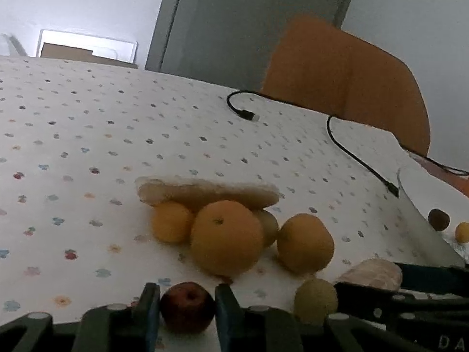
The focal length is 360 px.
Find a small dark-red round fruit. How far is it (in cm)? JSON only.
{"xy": [187, 308], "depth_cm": 13.9}
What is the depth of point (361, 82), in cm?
75.5
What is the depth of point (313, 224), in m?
0.215
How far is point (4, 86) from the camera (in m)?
0.336
